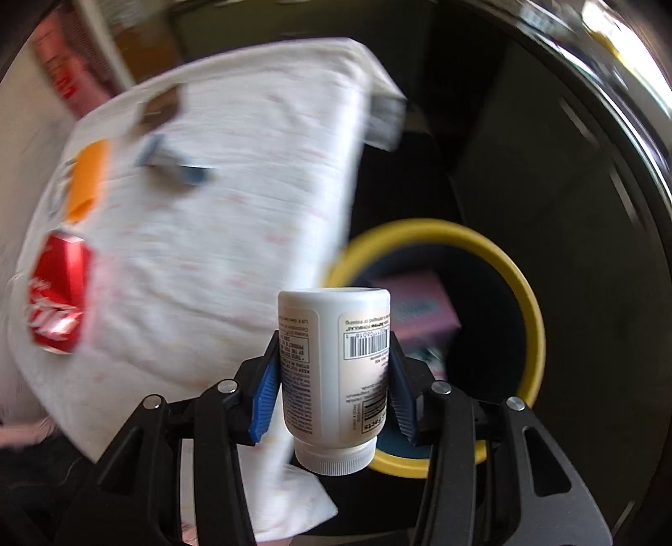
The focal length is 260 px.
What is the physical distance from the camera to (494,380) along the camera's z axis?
229 mm

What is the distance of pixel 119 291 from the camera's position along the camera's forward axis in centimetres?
17.5

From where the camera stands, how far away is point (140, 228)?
19.4 cm

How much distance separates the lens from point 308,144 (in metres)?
0.211

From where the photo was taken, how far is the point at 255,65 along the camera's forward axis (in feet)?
0.865

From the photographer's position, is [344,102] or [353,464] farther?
[344,102]

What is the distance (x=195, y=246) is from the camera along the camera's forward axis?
0.184m

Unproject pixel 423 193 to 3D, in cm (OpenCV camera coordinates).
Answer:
(36.6, -33.0, 96.9)

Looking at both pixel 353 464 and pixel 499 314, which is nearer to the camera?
pixel 353 464

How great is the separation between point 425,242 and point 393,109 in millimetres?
298

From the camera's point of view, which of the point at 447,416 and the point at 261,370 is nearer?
the point at 447,416

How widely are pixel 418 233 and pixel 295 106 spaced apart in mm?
185

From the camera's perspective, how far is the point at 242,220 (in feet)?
0.620

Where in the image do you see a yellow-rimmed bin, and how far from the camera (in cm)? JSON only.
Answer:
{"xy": [521, 290], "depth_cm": 21.2}

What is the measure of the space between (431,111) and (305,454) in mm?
1324

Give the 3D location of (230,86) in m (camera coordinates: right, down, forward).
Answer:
(-0.137, -0.252, 0.258)

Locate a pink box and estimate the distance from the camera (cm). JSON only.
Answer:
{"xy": [420, 307], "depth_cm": 25.8}

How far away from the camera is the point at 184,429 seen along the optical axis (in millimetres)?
63

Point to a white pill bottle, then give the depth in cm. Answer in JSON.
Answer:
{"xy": [334, 370], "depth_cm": 8.6}

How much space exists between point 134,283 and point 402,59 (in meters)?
1.637
